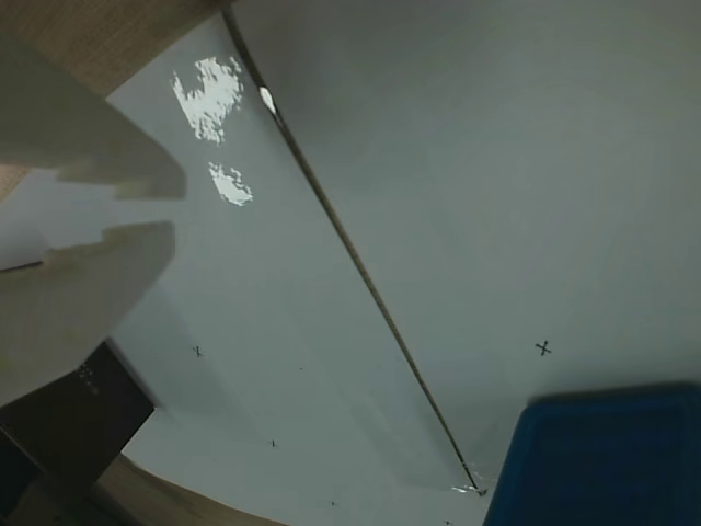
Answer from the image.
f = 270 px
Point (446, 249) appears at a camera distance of 0.120 metres.
